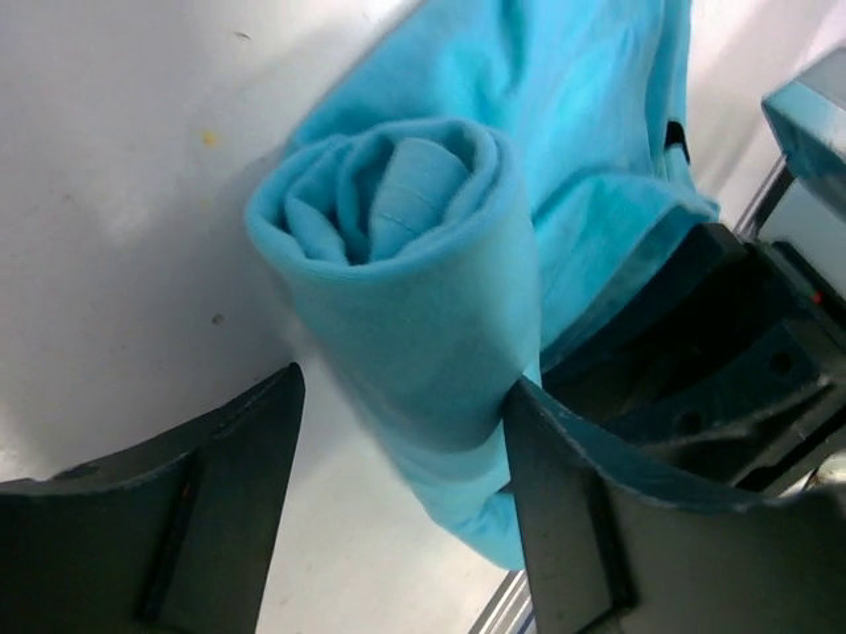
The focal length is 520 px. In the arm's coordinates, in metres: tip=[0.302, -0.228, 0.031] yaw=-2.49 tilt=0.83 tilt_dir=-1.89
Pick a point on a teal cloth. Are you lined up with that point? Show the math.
Teal cloth: pixel (477, 198)
Where the gripper would land if lowered vertically: (400, 381)
Error right in the image ≈ -0.004 m
Error up in the image ≈ 0.058 m
Image right, in the arm's axes = (cos(yaw), sin(yaw)) = (cos(-2.49), sin(-2.49)) = (-0.795, -0.606)
Image up, in the arm's axes = (-sin(yaw), cos(yaw)) = (0.606, -0.795)
Move = error right · image right + error up · image up = -0.004 · (-0.795, -0.606) + 0.058 · (0.606, -0.795) = (0.038, -0.044) m
Target = tip + move = (0.302, -0.228) + (0.038, -0.044) = (0.340, -0.272) m
Distance to move = √(0.038² + (-0.044)²) = 0.058 m
Lined up (within 0.02 m)? 0.058 ≥ 0.02, so no
